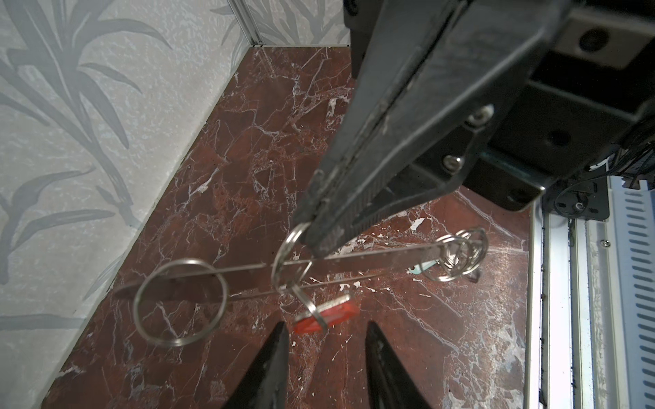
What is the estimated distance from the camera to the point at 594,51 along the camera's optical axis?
6.3 centimetres

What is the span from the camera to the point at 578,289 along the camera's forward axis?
29.5 centimetres

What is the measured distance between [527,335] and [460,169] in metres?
0.33

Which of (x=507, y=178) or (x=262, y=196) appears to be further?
(x=262, y=196)

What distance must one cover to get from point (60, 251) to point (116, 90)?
12.06 inches

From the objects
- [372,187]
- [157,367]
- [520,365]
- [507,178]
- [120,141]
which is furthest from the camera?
[120,141]

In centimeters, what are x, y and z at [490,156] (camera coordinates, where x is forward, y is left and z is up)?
(9.4, -6.7, 1.8)

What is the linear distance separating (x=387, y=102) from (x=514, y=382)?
0.37 meters

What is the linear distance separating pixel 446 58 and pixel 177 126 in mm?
676

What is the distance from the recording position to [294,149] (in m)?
0.50

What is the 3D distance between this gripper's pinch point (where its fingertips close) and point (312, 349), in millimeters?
290

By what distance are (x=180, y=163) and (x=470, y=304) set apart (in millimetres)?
649

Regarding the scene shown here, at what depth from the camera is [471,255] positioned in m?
0.33

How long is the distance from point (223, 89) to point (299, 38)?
0.27 m

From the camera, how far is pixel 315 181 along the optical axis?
0.07 meters

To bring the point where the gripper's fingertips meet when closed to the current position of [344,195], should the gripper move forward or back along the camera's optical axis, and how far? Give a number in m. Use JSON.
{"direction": "back", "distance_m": 0.032}

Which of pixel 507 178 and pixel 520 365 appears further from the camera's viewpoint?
pixel 520 365

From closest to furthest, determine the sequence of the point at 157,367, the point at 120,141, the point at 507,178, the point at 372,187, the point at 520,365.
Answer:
the point at 372,187 → the point at 507,178 → the point at 520,365 → the point at 157,367 → the point at 120,141

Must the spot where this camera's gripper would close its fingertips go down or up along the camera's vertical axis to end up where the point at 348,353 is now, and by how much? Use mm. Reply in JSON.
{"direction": "down", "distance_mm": 149}

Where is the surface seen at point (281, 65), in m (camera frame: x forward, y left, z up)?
(0.621, 0.121, 0.349)

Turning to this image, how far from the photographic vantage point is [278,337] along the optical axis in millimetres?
82

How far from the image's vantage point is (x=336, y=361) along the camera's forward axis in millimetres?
327

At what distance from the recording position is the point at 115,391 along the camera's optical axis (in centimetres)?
38.5

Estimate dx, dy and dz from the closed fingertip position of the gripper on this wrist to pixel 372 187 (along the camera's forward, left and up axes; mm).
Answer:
(-30, -14, 55)

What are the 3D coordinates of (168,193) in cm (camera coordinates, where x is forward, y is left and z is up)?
(53.5, 36.9, 2.3)

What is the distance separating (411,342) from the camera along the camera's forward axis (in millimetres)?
315
